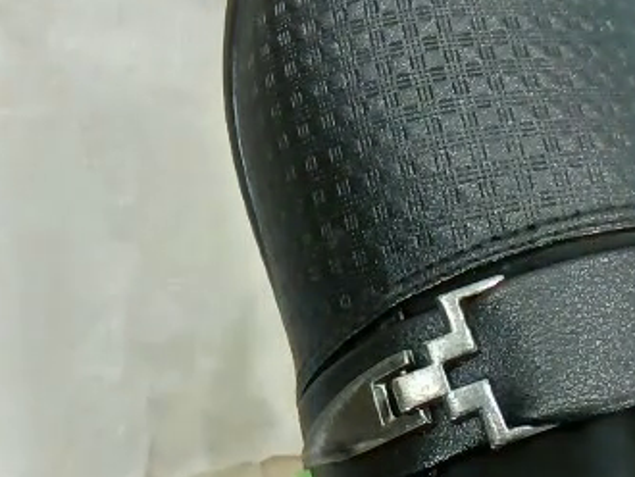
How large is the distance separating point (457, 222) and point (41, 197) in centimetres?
15.5

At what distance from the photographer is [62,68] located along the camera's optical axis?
0.24m

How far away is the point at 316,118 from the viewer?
0.387 ft

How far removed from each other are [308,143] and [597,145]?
4.8 cm

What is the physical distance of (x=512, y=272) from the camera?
99mm

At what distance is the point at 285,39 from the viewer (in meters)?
0.12

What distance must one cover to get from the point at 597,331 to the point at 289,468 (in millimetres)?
231

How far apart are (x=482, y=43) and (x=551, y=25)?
0.01 meters

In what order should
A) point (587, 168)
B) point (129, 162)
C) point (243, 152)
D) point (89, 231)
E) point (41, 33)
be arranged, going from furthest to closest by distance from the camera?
point (129, 162)
point (89, 231)
point (41, 33)
point (243, 152)
point (587, 168)

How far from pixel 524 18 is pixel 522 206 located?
0.03 meters

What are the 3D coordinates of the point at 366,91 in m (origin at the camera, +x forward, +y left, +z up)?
(0.112, -0.008, 0.024)

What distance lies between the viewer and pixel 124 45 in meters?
0.26

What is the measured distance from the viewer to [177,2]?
0.27m

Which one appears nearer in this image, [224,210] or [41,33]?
[41,33]

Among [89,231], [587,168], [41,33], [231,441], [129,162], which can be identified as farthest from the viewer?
[231,441]

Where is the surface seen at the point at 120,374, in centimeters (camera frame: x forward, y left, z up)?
(26.2, 7.7, -5.2)

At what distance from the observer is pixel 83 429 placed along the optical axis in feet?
0.74

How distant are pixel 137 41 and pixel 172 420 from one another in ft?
0.53

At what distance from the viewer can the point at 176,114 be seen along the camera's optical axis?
0.28 metres

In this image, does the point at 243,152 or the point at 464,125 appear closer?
the point at 464,125

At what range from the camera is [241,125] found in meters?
0.14

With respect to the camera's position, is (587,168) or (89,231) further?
(89,231)

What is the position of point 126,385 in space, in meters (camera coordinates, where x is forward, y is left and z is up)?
(0.265, 0.076, -0.058)
